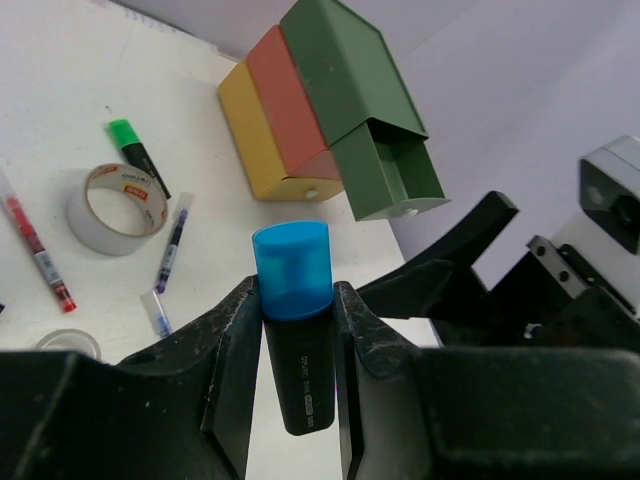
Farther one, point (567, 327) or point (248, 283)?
point (567, 327)

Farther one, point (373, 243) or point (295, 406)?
point (373, 243)

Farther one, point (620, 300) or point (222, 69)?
point (222, 69)

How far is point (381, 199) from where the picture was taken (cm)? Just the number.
45.8

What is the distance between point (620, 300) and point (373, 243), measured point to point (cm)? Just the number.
61.5

